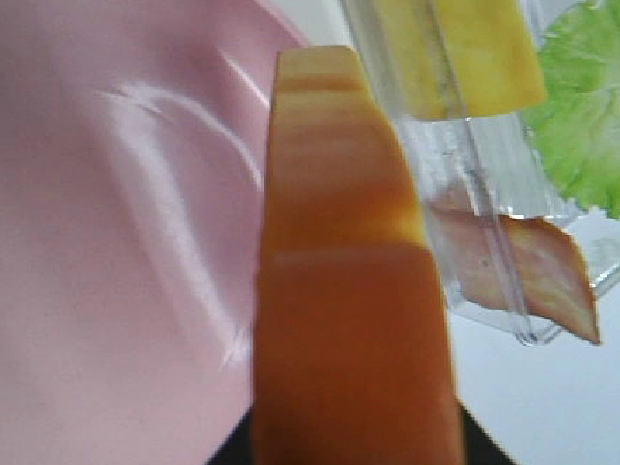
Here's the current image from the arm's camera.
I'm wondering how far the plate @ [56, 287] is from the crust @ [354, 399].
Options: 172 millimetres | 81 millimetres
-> 172 millimetres
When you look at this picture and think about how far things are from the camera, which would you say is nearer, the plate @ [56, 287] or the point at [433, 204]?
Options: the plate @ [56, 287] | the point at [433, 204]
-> the plate @ [56, 287]
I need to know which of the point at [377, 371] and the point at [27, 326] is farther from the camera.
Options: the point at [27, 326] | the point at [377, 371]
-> the point at [27, 326]
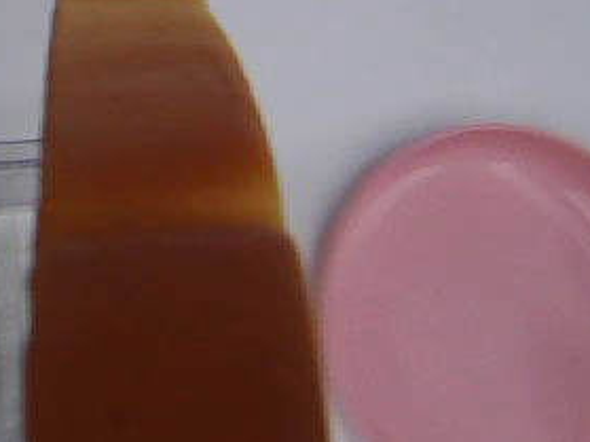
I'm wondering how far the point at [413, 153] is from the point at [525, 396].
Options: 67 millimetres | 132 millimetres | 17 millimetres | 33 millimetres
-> 132 millimetres
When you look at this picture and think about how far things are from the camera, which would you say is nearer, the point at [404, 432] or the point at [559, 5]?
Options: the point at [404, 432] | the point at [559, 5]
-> the point at [404, 432]
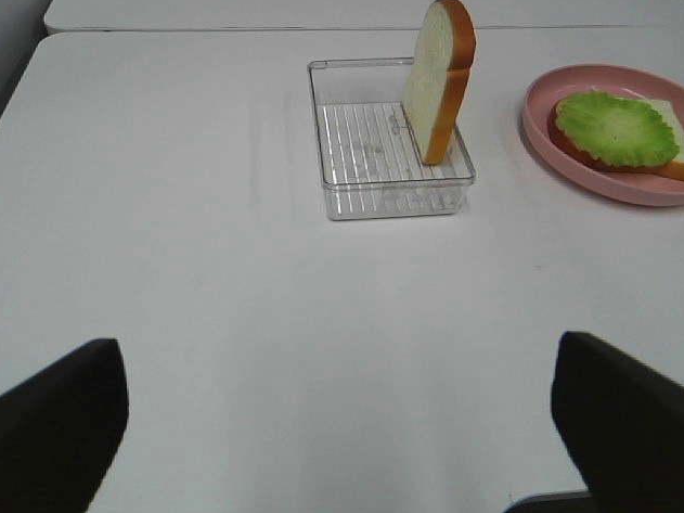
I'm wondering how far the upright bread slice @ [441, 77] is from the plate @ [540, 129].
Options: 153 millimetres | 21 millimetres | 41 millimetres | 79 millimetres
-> 153 millimetres
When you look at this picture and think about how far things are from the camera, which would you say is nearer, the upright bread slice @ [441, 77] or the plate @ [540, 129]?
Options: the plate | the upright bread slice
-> the upright bread slice
